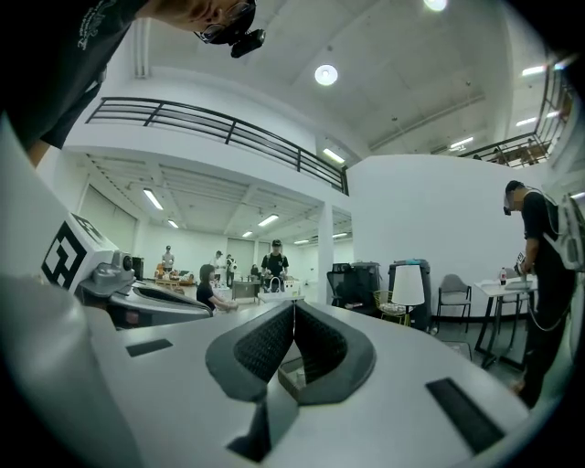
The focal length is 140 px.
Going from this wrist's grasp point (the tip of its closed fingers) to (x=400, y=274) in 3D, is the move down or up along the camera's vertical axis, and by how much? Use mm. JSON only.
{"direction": "down", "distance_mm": 138}

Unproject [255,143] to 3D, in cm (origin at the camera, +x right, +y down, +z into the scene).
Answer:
(-76.0, -177.2, 243.0)

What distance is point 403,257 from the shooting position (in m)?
2.124

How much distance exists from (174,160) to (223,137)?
0.944 meters

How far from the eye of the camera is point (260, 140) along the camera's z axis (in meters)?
2.487

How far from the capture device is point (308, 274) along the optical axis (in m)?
6.739

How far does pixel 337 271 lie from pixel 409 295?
1.735m

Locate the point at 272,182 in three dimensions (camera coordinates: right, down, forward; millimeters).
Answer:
(-349, -846, 2226)

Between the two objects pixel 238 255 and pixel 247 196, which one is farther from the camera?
pixel 238 255

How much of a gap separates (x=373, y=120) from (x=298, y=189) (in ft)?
15.800

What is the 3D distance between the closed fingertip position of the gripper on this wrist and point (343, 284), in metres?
2.181

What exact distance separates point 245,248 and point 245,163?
4.876 m

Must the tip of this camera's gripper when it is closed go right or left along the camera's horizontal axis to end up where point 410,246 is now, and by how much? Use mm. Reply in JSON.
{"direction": "right", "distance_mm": 2115}

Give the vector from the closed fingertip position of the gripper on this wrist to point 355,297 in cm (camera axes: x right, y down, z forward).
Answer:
(93.8, 93.0, 177.7)

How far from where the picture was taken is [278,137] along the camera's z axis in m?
2.629

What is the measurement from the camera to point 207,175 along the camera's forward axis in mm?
2268

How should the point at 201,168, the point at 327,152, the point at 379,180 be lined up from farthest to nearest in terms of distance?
the point at 327,152
the point at 379,180
the point at 201,168

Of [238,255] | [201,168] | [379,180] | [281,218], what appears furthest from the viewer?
[238,255]

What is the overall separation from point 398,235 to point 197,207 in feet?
16.638

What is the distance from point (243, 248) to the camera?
6.221 m

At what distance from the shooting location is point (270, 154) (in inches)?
95.58

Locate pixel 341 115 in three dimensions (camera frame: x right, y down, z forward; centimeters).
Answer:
(175.0, -429.9, 402.4)

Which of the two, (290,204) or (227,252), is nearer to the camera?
(290,204)

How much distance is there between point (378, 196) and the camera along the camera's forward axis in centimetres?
269.8

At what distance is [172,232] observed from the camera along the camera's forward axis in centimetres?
486.1

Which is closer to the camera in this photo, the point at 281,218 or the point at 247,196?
the point at 247,196

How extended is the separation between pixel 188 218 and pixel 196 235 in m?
1.218
